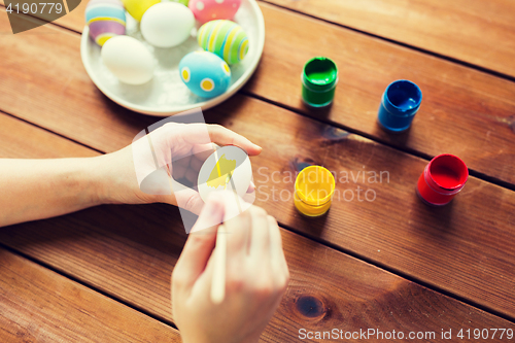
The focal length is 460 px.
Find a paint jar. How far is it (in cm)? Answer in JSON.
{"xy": [442, 179], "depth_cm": 41.6}
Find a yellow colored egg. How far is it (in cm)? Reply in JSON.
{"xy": [224, 40], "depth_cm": 44.2}
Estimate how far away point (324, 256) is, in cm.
41.5
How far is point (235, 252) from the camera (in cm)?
29.5
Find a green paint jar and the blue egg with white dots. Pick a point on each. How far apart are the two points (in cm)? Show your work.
Green paint jar: pixel (318, 81), depth ≈ 44.8 cm
Blue egg with white dots: pixel (205, 73), depth ≈ 42.8 cm
Difference in the image plane ≈ 10.7 cm
Depth difference = 44.8 − 42.8 = 2.0 cm
Total distance = √(difference in the image plane² + depth difference²) = √(10.7² + 2.0²) = 10.9 cm
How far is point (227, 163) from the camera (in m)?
0.383
